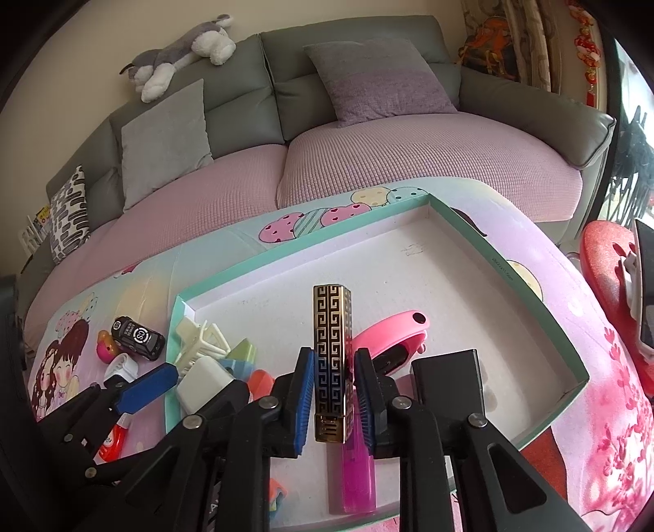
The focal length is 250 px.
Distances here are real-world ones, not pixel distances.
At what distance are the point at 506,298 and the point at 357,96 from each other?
703mm

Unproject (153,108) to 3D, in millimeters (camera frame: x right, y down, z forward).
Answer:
(-672, -679, 576)

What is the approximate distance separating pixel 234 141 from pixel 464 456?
3.161 feet

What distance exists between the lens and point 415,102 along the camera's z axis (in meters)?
0.585

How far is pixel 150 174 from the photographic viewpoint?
0.625 m

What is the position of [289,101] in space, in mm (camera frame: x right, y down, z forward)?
(-148, -663, 698)

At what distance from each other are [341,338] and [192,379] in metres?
0.109

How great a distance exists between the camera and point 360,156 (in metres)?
0.429

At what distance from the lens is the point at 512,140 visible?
0.419 meters

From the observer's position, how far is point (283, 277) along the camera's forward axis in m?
0.246

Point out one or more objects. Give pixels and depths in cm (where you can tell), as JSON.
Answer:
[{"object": "red-and-white tube", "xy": [113, 440]}, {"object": "translucent magenta lighter", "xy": [358, 479], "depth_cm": 11.9}, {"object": "shallow teal-rimmed box lid", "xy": [507, 287], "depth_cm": 16.8}, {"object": "tall square lipstick case", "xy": [332, 360], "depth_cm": 11.5}, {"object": "glossy pink rounded band", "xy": [393, 332]}]

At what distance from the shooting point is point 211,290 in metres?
0.240

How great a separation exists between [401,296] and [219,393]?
154 millimetres

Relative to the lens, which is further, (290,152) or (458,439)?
(290,152)

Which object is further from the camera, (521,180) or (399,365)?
(521,180)

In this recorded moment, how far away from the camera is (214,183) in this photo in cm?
53.2

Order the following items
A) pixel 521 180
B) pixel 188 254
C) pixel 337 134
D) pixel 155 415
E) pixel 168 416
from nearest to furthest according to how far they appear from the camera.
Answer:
pixel 168 416
pixel 155 415
pixel 188 254
pixel 521 180
pixel 337 134

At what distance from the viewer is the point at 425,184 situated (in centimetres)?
32.0
